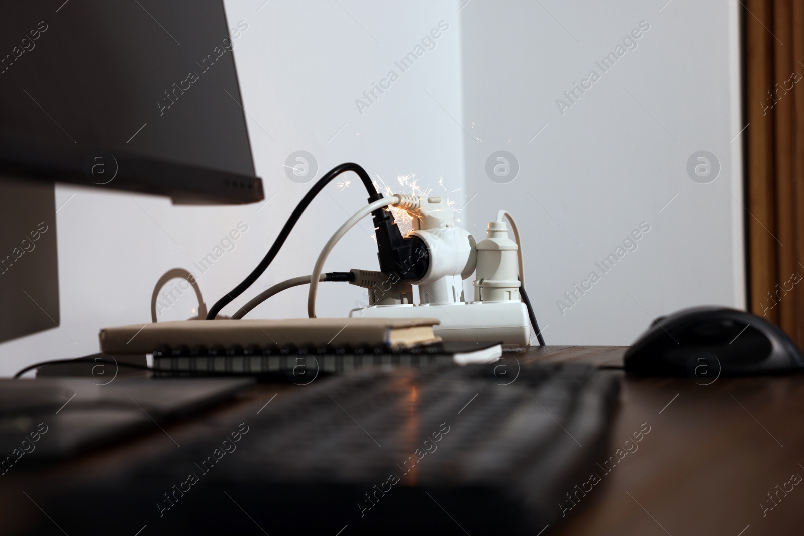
| farther target (pixel (81, 58), the black power plug near (398, 247)) | black power plug near (398, 247) |
| farther target (the white plastic housing near (465, 321), the spiral notebook near (313, 358)) | white plastic housing |
| farther target (pixel (26, 48), the white power cable near (333, 243)) | white power cable near (333, 243) |
| farther target (pixel (74, 38), the black power cable near (289, 228)) | black power cable near (289, 228) |
| range to pixel (664, 362) (centimeters) | 48.0 |
